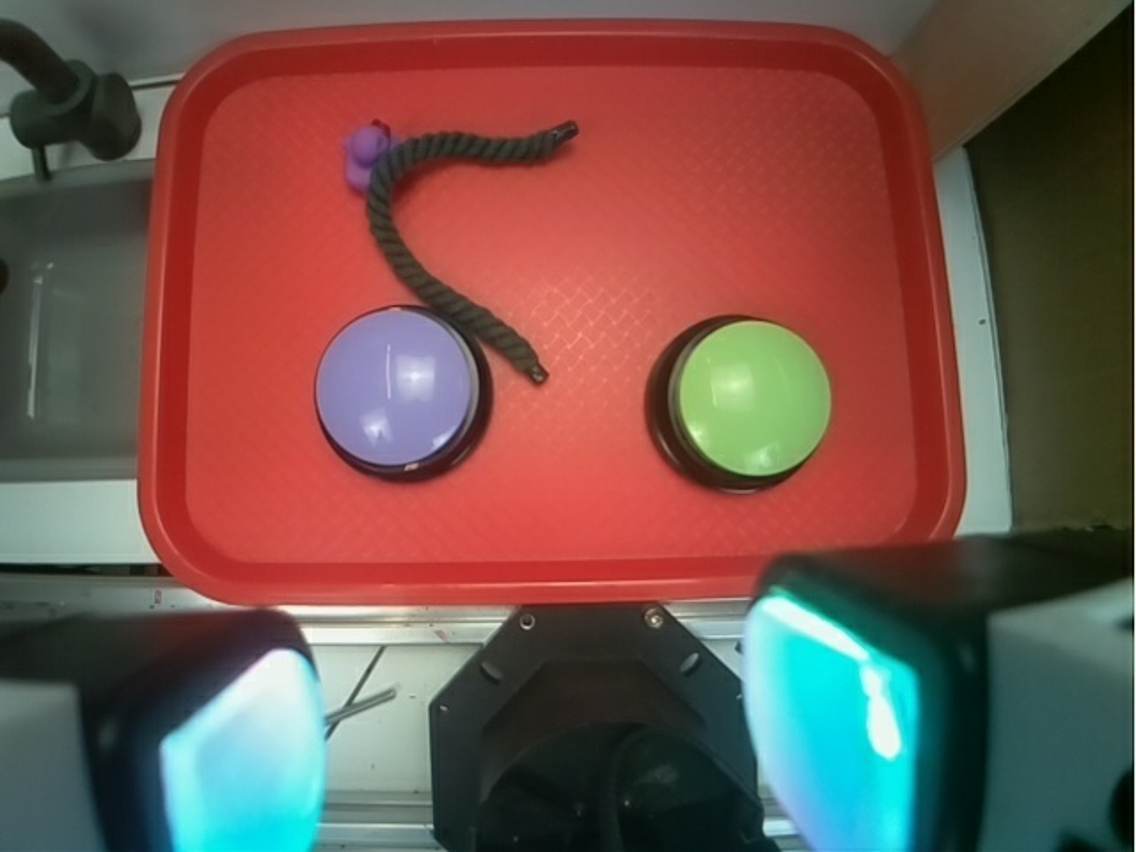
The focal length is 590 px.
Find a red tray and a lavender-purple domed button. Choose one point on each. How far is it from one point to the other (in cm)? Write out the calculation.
Red tray: at (586, 533), depth ≈ 28.6 cm
Lavender-purple domed button: at (402, 382), depth ≈ 26.3 cm
Gap across the image ≈ 11.1 cm
Depth gap = 28.6 − 26.3 = 2.3 cm
Straight-line distance = √(gap across the image² + depth gap²) = √(11.1² + 2.3²) = 11.3 cm
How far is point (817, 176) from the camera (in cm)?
30.4
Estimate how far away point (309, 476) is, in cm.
28.6
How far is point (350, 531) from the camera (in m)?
0.284
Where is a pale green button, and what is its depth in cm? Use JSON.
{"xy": [753, 393], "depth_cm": 25.5}
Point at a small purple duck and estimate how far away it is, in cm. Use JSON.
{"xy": [368, 148], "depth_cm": 28.8}
